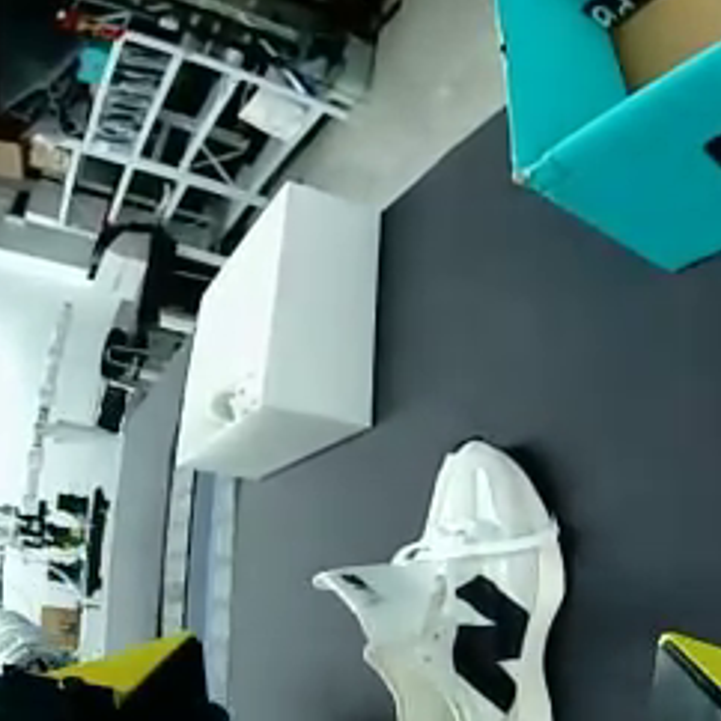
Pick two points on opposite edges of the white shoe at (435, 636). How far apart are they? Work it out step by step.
True size ≈ 15.0 cm
Edge pixels: (367, 658), (560, 598)
Apparent size = √((560 - 367)² + (658 - 598)²) = 202 px
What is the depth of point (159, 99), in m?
3.091
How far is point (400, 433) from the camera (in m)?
0.678
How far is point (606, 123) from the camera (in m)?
0.285
